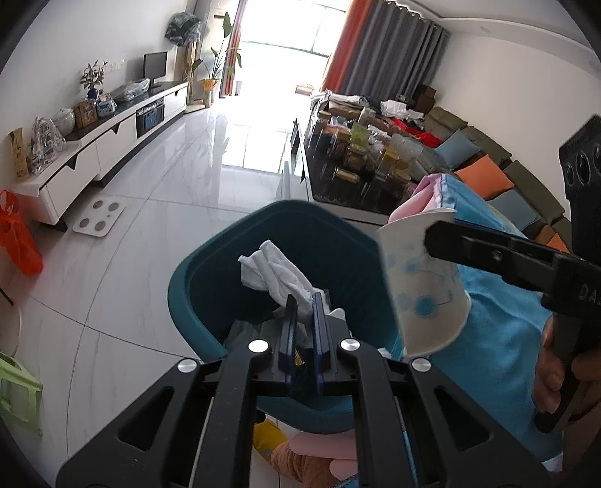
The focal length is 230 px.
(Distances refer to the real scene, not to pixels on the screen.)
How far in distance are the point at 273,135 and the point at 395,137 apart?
4.985 ft

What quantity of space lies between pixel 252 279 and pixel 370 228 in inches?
29.06

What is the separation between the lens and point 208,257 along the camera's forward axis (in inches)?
8.67

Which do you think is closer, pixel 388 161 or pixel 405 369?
pixel 405 369

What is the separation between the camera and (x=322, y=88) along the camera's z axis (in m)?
2.933

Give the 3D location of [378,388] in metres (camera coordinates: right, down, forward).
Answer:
(0.022, 0.043, 0.054)

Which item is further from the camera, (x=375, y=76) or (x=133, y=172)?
(x=375, y=76)

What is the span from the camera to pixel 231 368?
6.2 cm

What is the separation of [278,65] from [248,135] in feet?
6.531

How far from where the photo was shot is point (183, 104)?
79.24 inches

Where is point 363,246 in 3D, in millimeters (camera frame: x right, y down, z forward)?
(71, 7, 267)

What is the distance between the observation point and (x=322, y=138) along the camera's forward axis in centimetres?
115.5

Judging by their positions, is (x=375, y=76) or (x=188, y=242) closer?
(x=188, y=242)

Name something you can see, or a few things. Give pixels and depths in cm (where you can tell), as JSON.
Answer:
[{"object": "dark coffee table", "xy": [338, 187], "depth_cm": 97.4}, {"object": "white TV cabinet", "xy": [112, 146]}, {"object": "orange bag", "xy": [18, 240]}, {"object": "bathroom scale", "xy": [98, 217]}, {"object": "teal trash bin", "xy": [210, 270], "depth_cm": 22.6}, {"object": "crumpled white tissue", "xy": [274, 271], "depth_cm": 12.8}]

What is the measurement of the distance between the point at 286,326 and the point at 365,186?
1.021m

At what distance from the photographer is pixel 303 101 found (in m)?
3.249

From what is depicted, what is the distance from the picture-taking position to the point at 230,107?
2596 mm

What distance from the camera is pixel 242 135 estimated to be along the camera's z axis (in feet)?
6.672
